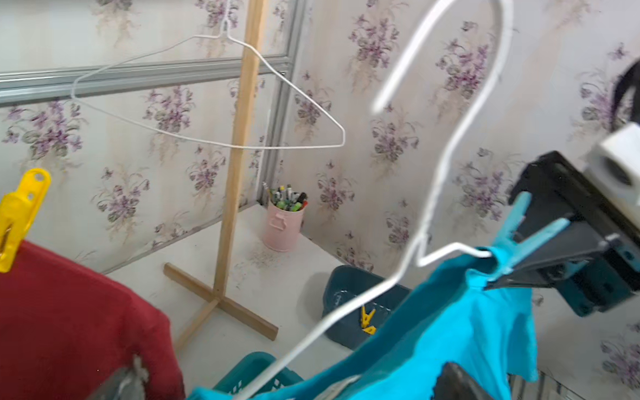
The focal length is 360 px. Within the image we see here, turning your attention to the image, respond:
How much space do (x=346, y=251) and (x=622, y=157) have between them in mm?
842

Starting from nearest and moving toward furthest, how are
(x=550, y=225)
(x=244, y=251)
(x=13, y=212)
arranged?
(x=13, y=212) < (x=550, y=225) < (x=244, y=251)

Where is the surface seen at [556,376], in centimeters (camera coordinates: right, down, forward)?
(48.0, 33.5, 81.4)

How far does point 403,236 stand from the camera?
92.1 cm

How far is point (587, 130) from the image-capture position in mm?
664

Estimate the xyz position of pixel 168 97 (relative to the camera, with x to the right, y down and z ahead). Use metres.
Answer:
(-0.310, -0.195, 0.707)

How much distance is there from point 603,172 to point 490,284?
88 millimetres

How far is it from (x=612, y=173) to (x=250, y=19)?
17.29 inches

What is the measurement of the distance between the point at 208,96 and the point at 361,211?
46.5 cm

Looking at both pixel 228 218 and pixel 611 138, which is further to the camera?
pixel 228 218

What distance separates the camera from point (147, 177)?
74.9 centimetres

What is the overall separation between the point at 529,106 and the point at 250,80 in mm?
515

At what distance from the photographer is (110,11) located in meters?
0.547

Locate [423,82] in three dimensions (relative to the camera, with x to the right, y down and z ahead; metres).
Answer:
(0.217, -0.237, 0.787)

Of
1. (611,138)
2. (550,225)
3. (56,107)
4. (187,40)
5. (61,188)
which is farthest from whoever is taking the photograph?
(187,40)

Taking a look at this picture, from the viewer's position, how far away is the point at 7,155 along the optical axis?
0.513 m

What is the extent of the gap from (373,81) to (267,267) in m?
0.475

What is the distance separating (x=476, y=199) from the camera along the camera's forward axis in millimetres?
799

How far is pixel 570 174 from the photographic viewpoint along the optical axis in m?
0.277

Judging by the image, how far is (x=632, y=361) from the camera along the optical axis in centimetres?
73.3

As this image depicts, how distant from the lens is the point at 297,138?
1.014 meters

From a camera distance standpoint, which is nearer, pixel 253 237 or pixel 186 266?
pixel 186 266
